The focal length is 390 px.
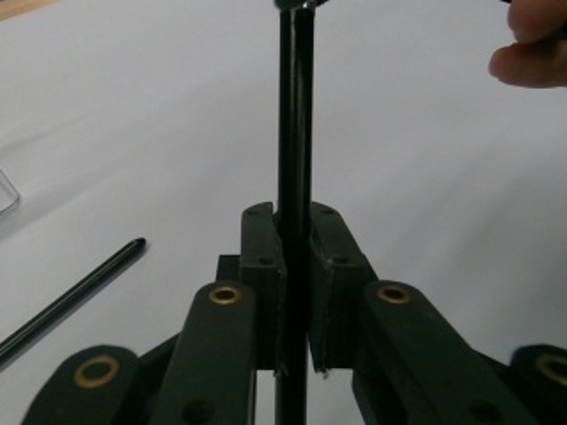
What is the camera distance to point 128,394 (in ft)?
0.171

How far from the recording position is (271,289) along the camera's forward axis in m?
0.075

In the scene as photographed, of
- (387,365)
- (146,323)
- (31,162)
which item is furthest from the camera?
(31,162)

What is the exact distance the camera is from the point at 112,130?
23.7 cm

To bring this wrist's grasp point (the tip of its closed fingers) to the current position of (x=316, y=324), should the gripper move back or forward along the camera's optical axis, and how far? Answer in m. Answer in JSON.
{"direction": "back", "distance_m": 0.032}

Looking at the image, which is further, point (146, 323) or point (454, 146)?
point (454, 146)

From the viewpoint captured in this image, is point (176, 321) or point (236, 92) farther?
point (236, 92)

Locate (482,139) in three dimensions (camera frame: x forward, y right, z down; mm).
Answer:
(249, 122, -46)

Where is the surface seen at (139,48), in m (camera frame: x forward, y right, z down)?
(0.296, -0.115, -0.131)

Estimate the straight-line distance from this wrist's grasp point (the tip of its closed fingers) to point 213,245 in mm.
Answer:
83

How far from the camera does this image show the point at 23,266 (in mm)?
174

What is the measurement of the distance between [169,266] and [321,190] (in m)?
0.092

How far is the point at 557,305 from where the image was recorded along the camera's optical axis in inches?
7.15

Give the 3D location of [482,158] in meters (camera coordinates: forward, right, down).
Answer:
(0.238, 0.117, -0.032)

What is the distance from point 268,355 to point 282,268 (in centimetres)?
1.8

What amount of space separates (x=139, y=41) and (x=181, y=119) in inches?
4.34

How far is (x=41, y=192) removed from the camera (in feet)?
0.663

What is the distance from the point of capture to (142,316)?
0.539 ft

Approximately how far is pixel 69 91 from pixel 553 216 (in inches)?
12.14

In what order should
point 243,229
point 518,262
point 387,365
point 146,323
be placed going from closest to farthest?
1. point 387,365
2. point 243,229
3. point 146,323
4. point 518,262

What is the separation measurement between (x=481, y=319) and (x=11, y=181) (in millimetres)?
251

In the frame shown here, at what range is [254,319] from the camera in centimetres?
6.4

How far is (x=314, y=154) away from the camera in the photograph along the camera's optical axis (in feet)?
0.764

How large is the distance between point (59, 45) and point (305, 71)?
306 millimetres

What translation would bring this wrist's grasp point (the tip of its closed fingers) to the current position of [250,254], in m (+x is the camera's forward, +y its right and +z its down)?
(-0.036, -0.006, 0.001)

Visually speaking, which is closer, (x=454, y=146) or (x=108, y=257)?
(x=108, y=257)

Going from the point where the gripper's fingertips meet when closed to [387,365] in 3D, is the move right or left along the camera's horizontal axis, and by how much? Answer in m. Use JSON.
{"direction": "right", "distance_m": 0.017}
